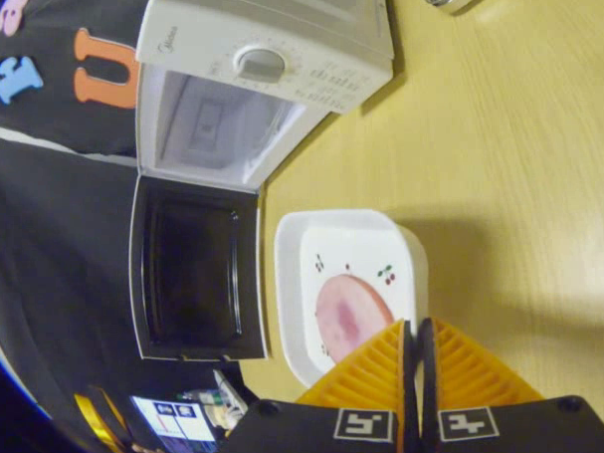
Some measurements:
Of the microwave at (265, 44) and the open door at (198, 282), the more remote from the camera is the open door.
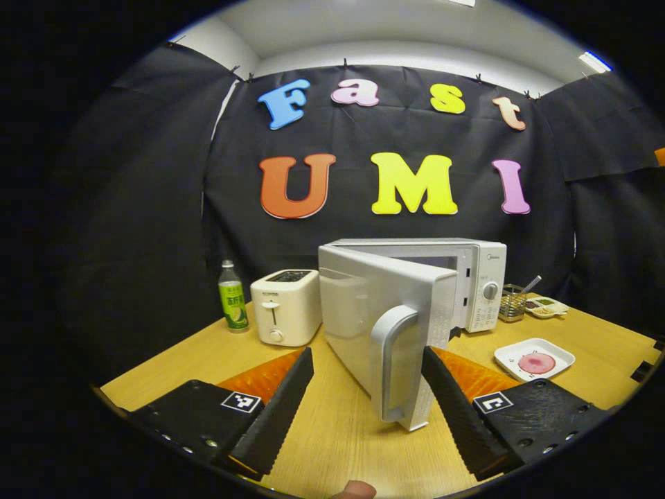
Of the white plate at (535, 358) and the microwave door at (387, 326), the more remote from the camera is the white plate.
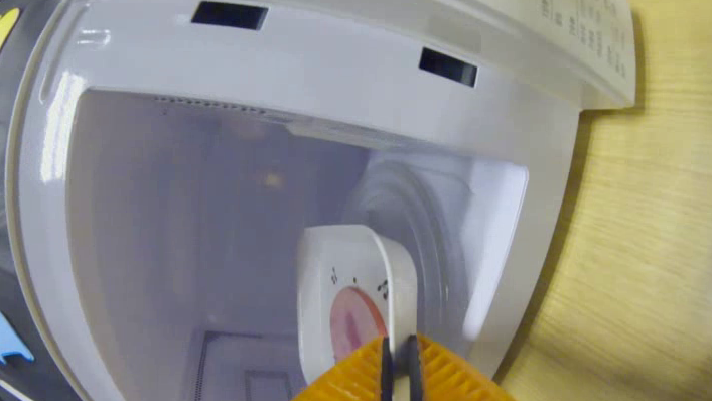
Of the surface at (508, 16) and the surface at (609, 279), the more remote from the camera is the surface at (609, 279).
